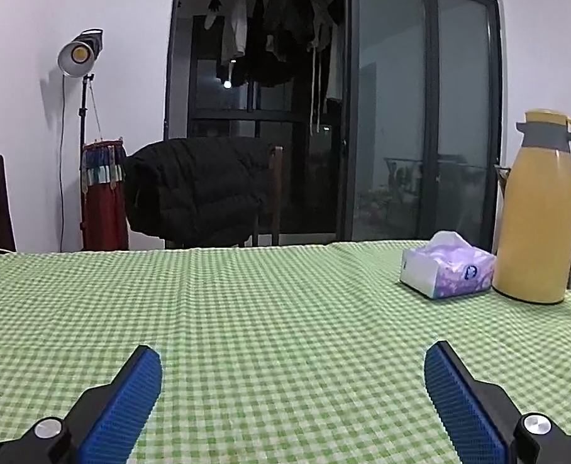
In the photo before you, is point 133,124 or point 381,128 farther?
point 381,128

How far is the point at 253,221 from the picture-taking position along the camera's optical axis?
124.5cm

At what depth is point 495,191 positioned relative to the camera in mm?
2546

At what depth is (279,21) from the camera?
2533mm

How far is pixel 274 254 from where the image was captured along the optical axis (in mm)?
775

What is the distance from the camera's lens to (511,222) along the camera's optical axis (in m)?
0.54

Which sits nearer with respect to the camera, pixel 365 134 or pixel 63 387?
pixel 63 387

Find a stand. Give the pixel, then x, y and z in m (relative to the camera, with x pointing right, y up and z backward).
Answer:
(80, 56), at (-0.941, 0.809, -1.470)

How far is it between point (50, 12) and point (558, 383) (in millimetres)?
2266

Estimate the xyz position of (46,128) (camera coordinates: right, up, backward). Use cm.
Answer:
(-115.8, 50.9, -157.6)

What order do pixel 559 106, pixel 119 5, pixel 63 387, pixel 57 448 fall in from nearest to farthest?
pixel 57 448
pixel 63 387
pixel 119 5
pixel 559 106

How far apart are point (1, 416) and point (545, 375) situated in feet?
1.71

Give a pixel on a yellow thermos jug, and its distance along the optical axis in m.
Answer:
[539, 210], 0.499 m

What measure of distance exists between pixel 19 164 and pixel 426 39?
2.46 metres

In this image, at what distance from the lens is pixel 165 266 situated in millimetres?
678

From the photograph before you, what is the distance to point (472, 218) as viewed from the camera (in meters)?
2.60

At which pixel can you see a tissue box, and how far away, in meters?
(448,265), 0.532 meters

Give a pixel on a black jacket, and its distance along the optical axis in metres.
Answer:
[200, 188], 1.187 metres

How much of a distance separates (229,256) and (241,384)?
438 millimetres

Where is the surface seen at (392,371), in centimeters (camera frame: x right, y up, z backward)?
(10.4, -13.6, -35.1)

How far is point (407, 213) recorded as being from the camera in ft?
8.11
